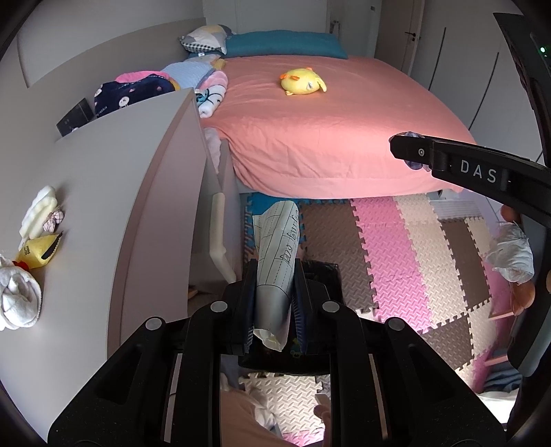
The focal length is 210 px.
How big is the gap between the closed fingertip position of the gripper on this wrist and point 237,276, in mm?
600

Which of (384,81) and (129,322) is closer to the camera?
(129,322)

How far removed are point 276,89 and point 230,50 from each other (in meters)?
0.950

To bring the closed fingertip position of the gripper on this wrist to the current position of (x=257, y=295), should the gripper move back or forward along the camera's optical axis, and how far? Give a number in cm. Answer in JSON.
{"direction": "back", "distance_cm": 3.9}

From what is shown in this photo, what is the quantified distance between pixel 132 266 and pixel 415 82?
203.6 cm

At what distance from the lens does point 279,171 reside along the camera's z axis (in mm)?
882

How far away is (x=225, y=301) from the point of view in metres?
0.079

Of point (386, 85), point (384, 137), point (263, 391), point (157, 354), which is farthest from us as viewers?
point (386, 85)

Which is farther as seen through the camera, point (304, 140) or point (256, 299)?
point (304, 140)

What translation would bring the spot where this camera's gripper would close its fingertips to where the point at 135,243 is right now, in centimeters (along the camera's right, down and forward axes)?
(-13.5, -1.1, 4.0)

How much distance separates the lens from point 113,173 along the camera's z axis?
201 mm

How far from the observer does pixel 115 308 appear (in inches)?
4.81

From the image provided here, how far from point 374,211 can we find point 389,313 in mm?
534

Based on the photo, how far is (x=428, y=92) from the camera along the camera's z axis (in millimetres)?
1088

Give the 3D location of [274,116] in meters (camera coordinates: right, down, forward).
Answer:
(-0.007, -0.400, 0.758)

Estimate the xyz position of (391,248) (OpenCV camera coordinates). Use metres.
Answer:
(0.561, 0.142, 0.925)

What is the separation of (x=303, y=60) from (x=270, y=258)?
5.754 ft

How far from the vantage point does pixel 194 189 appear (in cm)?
37.0

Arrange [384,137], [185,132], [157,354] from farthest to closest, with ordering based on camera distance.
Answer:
[384,137]
[185,132]
[157,354]

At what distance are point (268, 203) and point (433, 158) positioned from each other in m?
1.029

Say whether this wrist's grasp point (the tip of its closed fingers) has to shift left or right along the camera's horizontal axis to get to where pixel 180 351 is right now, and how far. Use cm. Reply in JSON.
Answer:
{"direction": "left", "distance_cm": 3.6}

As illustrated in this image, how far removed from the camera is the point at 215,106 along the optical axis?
768mm

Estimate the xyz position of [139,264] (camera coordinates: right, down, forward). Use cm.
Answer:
(-13.3, 4.5, 17.3)

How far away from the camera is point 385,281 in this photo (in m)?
0.834

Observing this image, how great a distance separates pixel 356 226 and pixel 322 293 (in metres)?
0.991

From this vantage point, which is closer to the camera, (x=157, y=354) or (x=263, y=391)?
(x=157, y=354)

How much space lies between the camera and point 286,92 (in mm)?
890
